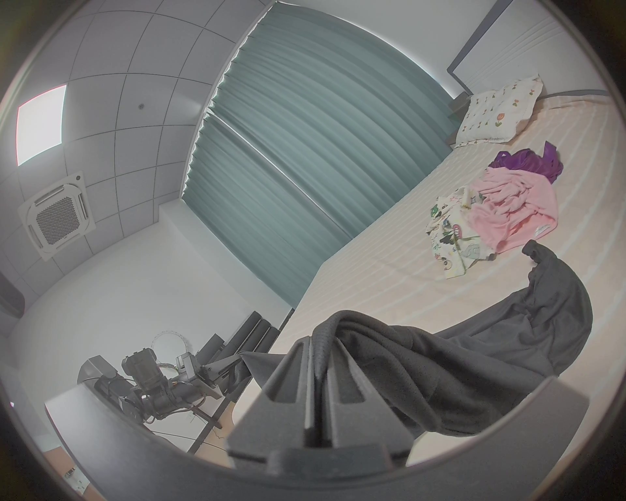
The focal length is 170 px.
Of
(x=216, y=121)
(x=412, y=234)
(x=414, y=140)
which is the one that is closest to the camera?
(x=412, y=234)

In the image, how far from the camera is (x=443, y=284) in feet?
1.139

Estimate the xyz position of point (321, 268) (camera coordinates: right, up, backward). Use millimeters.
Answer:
(85, -170, -1595)

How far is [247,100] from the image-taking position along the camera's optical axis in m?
1.459

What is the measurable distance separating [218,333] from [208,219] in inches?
71.98

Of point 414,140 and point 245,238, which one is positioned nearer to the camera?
point 414,140

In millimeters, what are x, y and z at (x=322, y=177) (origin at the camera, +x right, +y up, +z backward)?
(103, 752, -1667)

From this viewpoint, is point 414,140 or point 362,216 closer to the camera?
point 414,140

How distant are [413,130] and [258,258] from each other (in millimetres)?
2516

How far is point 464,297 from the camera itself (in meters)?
0.274

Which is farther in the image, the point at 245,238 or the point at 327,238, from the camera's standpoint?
the point at 245,238

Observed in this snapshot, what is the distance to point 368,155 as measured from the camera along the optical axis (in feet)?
4.643

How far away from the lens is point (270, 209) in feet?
6.743

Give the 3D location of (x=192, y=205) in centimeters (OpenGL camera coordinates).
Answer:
(-213.9, 80.1, -256.6)

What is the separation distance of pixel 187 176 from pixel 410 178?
322.1 centimetres

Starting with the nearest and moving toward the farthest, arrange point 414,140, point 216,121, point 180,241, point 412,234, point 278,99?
point 412,234 → point 414,140 → point 278,99 → point 216,121 → point 180,241

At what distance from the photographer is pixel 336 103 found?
125.8cm

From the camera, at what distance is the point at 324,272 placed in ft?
4.557

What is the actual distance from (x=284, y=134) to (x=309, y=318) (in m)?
1.749

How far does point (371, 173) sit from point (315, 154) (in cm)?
59.2

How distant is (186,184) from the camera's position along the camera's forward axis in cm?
238.7

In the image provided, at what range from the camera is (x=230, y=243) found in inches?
103.35

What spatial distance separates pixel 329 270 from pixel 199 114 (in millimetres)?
2615
